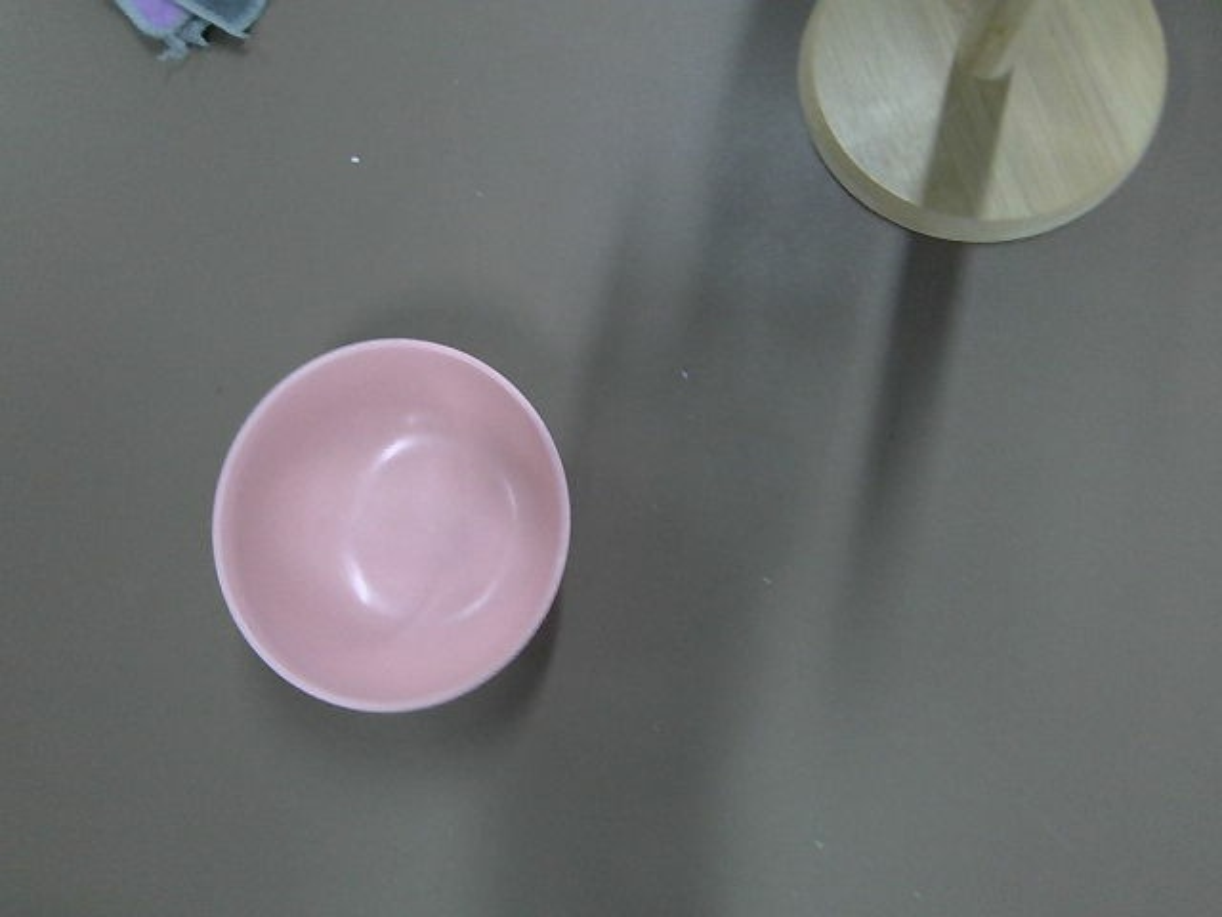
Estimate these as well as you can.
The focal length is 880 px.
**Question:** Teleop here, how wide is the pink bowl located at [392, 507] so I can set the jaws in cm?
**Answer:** 13.3 cm

